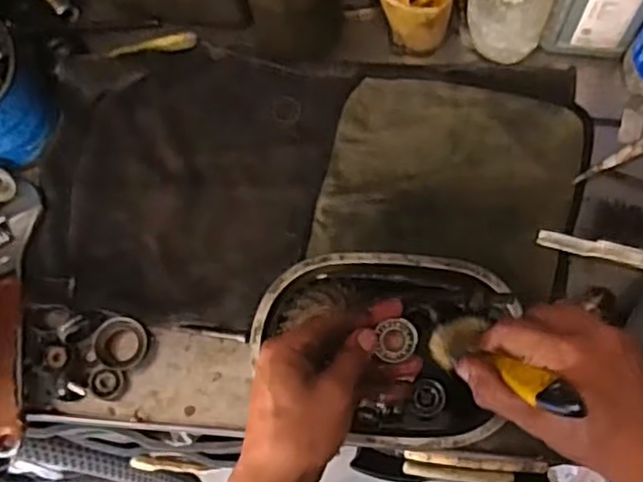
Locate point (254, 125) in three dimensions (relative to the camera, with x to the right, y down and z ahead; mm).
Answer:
(-55, -94, 657)

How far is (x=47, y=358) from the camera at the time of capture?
0.604m

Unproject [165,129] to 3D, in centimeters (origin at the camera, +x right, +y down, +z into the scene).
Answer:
(-13.3, -9.0, 66.3)

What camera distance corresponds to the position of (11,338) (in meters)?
0.597

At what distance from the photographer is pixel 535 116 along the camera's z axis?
2.053ft

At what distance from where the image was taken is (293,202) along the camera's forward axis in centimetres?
62.7

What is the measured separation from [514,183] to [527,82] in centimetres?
9.2

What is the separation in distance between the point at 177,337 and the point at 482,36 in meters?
0.377

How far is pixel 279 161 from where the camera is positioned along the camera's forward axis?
643 millimetres

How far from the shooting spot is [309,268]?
1.892 feet

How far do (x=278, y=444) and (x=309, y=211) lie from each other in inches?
10.35

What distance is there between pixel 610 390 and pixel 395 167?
306mm

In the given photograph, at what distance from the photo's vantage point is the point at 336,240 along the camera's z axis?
1.979ft

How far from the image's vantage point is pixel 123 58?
0.674 m

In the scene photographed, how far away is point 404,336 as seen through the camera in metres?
0.471

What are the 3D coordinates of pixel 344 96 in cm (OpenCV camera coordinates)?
(2.6, -12.1, 65.3)

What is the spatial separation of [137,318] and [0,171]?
0.175 meters
